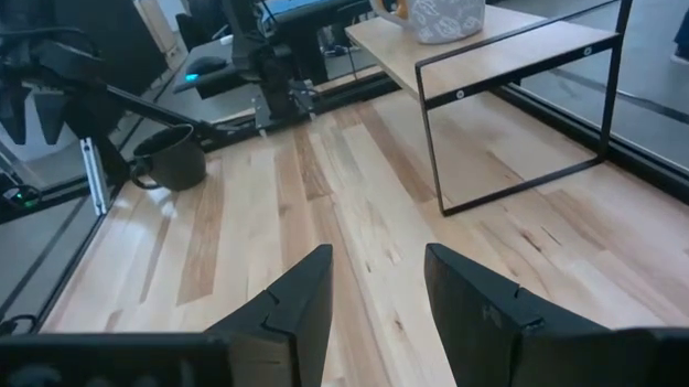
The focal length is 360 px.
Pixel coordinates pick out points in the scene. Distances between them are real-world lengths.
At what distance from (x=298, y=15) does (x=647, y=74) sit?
2.381 meters

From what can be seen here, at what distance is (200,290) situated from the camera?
42.6cm

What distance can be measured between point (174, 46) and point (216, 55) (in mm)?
3773

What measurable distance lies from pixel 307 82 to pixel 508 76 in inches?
21.90

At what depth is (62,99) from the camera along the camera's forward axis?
485 millimetres

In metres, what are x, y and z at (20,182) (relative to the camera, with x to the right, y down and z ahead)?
(-0.682, -0.023, 0.746)

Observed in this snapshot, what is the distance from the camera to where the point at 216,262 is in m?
0.459

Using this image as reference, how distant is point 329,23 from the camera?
1.010 meters

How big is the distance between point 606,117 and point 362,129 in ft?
1.197

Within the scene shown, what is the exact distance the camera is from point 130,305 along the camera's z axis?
0.435 m

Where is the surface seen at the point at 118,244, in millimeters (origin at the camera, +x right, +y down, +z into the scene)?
(-352, 79, 552)

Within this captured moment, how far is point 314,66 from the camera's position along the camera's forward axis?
3.453 feet

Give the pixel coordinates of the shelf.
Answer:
[498, 44]

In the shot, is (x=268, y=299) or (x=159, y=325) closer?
(x=268, y=299)

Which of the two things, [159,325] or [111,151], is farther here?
[111,151]

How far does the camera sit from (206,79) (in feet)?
3.311

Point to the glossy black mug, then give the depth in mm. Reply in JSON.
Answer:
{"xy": [171, 160], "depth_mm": 599}

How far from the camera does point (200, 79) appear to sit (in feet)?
3.305

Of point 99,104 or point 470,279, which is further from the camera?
point 99,104
